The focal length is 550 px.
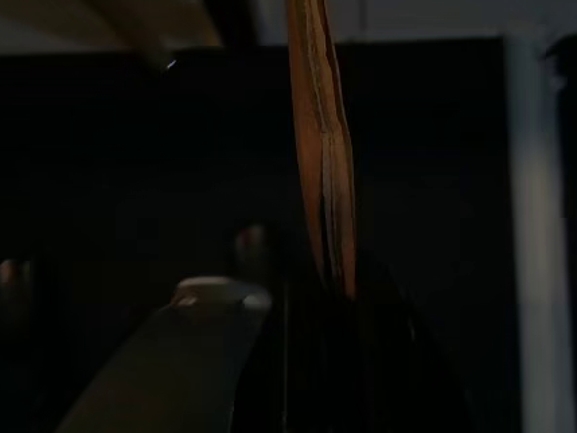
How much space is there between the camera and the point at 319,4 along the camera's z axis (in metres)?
0.091

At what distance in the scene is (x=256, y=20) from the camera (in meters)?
0.542

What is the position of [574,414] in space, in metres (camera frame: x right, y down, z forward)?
(0.345, 0.239, 0.664)

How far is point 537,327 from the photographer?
66.1 centimetres

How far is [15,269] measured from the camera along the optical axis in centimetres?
64.3

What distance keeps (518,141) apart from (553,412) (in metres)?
0.329

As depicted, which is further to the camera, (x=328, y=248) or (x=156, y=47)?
(x=156, y=47)

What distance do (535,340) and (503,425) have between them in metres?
0.109

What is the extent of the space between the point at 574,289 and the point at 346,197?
66.6cm

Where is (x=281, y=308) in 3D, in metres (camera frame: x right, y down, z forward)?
(-0.001, 0.014, 0.081)

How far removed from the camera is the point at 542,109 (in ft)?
2.124

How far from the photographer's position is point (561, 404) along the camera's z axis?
0.664 meters

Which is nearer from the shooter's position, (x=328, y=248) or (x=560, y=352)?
(x=328, y=248)

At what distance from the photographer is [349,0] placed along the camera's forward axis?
649 mm

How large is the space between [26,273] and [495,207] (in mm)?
565

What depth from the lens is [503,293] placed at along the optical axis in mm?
656

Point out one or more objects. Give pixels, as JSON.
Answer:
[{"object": "thin brown cardboard strip", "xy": [318, 116]}]
